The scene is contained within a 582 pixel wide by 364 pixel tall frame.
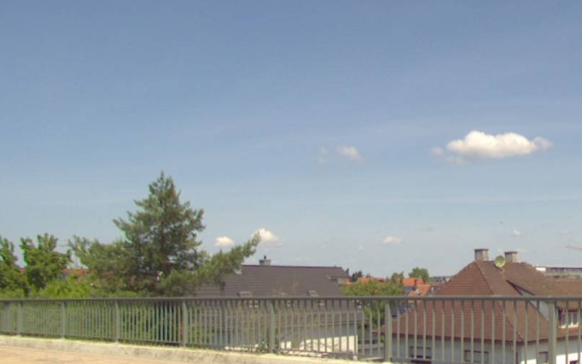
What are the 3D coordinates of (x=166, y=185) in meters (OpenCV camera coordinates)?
(-3.31, 0.13, 20.48)

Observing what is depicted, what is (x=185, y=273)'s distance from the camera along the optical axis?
73.7ft

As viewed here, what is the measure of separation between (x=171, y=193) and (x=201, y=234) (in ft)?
5.76

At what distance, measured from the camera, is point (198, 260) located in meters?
22.5

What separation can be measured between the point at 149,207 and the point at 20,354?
565cm

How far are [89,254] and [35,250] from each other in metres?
15.1

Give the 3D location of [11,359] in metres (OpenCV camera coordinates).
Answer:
(-5.69, 3.58, 15.54)

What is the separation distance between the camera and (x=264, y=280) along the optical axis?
51642 millimetres

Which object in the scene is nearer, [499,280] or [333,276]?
[499,280]

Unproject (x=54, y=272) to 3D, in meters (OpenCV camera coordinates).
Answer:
(-10.85, 4.18, 35.40)

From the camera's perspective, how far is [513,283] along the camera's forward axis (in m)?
37.9

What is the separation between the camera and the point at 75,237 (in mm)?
21253

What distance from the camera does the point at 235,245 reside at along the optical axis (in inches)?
905

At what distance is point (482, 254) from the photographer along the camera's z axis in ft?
129

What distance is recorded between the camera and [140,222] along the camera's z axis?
21.1 metres

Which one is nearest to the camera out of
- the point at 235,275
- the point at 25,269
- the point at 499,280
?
the point at 235,275

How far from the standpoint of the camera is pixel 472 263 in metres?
38.4

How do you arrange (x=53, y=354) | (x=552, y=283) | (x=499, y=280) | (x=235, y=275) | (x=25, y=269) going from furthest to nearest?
(x=552, y=283)
(x=499, y=280)
(x=25, y=269)
(x=235, y=275)
(x=53, y=354)

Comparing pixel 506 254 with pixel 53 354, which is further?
pixel 506 254

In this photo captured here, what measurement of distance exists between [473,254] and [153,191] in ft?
78.5

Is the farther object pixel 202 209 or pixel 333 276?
pixel 333 276

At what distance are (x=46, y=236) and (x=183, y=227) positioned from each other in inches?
721

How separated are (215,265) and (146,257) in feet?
6.66
